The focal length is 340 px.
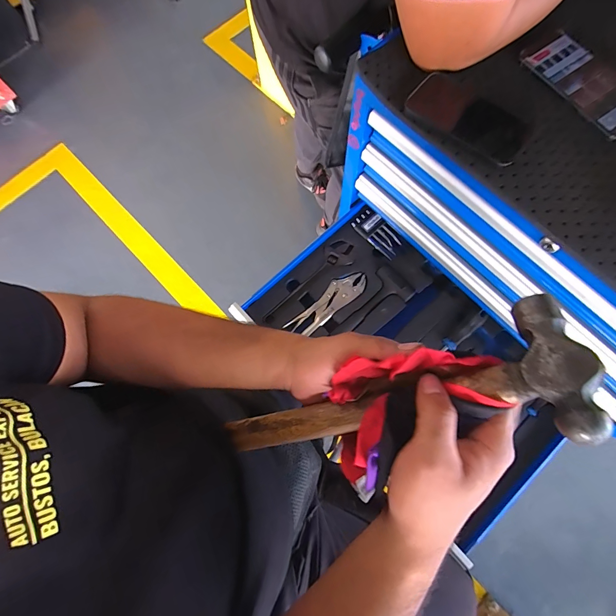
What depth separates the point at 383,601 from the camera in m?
0.229

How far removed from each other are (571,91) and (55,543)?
67.7 cm

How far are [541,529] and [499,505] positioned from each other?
91.0cm

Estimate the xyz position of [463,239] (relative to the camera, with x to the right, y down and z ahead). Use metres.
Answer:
(0.277, -0.121, 0.611)

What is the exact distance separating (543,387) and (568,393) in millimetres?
12

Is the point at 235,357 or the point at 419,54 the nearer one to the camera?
the point at 235,357

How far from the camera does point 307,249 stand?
729 mm

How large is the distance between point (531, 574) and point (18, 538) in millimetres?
1562

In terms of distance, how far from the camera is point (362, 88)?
1.618ft

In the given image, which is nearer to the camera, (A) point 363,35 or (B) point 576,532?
(A) point 363,35

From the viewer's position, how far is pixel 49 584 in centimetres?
16.8

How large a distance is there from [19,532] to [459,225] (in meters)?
0.646

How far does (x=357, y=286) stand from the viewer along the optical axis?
28.53 inches

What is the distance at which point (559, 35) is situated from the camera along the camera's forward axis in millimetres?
470

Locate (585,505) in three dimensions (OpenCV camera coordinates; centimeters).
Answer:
(97.8, 69.7, 120.8)

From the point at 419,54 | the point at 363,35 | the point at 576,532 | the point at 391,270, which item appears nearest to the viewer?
the point at 419,54

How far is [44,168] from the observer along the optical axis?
1.620 meters

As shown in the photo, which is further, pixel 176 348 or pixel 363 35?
pixel 363 35

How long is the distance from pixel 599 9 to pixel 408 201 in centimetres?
34.5

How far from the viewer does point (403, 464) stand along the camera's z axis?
0.232m

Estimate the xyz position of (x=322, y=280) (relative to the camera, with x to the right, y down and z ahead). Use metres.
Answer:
(0.030, -0.058, 0.728)

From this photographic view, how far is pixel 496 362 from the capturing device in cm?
23.6

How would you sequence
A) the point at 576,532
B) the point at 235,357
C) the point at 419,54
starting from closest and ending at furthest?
the point at 235,357 < the point at 419,54 < the point at 576,532
